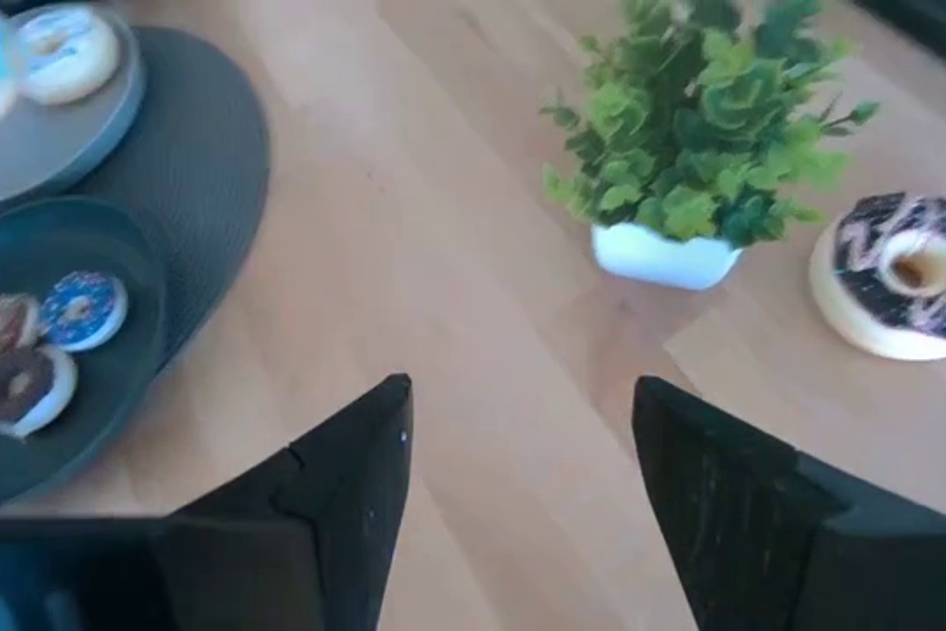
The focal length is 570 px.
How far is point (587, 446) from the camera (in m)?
0.276
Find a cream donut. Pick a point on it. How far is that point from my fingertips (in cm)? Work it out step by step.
Where the fingertips would meet: at (533, 411), depth ≈ 10.9 cm
Cream donut: at (67, 55), depth ≈ 41.1 cm
Ahead = object depth - fingertip depth = 41.1 - 10.9 = 30.2 cm
Right of the fingertips ≈ -31.0 cm
Down from the fingertips ≈ -20.7 cm
Distance = √(ahead² + right² + down²) = √(30.2² + (-31.0)² + (-20.7)²) = 48.0 cm
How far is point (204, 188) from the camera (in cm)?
37.9
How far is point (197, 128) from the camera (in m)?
0.401
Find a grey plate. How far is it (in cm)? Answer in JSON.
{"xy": [95, 130], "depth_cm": 40.6}
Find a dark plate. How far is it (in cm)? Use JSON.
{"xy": [130, 375], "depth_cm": 32.4}
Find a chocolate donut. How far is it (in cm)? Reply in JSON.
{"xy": [917, 270], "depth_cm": 26.1}
